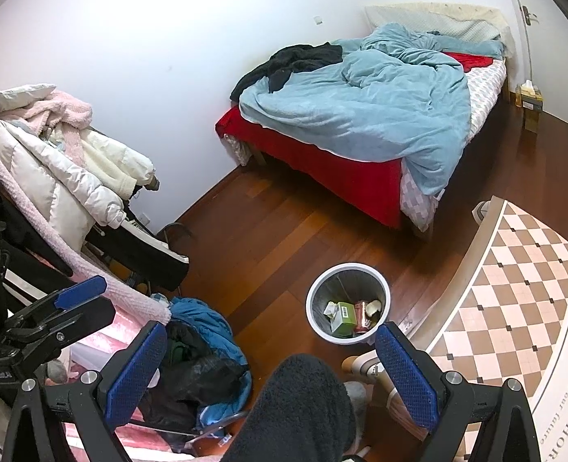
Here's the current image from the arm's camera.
**Question:** At what distance from the camera does pixel column 292, row 158 appear?
**Answer:** Around 1.34 m

**Question:** the depth at pixel column 220, row 58?
**Answer:** Around 1.49 m

**Question:** Checking: how far is pixel column 219, row 216 from my camera right now?
**Answer:** Around 1.72 m

